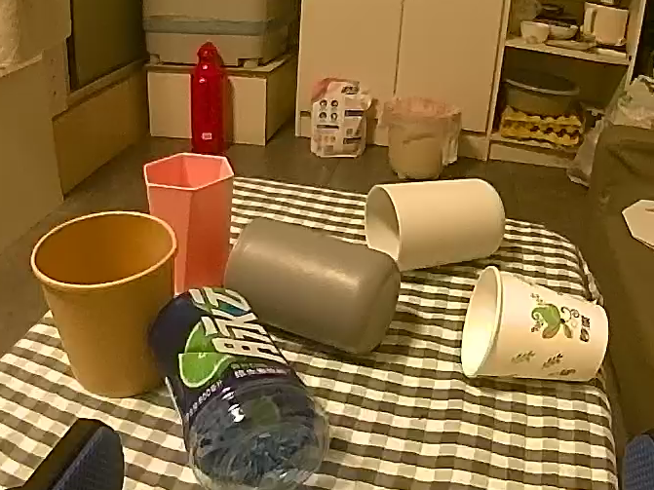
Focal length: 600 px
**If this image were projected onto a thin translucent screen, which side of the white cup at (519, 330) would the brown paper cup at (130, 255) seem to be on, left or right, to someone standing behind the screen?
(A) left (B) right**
(B) right

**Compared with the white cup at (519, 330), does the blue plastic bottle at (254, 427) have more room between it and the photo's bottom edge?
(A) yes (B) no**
(B) no

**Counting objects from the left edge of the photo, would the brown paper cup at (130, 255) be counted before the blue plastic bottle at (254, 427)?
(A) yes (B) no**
(A) yes

